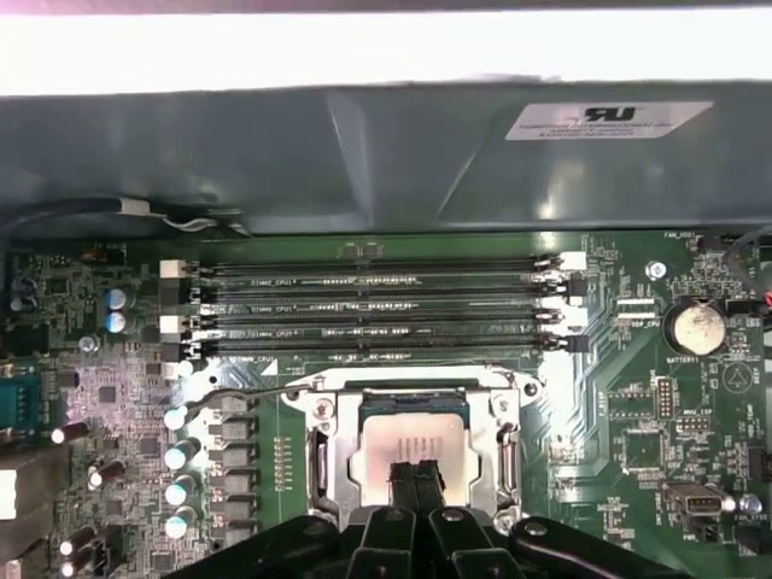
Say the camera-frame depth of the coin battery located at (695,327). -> about 187 millimetres
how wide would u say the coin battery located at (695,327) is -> about 24 millimetres
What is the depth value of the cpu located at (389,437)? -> about 183 millimetres
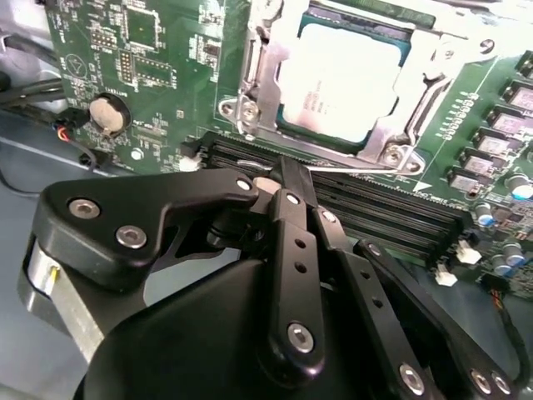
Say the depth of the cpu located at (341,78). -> about 134 millimetres
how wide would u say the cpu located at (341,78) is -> about 48 millimetres
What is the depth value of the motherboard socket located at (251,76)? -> about 145 millimetres
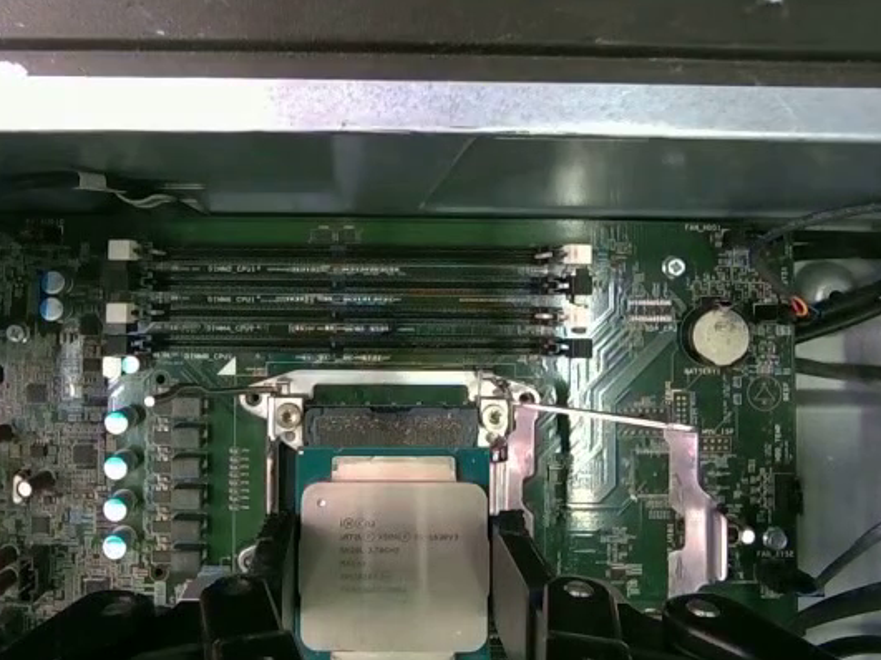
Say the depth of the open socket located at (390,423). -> about 224 millimetres
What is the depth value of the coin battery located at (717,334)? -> about 224 millimetres
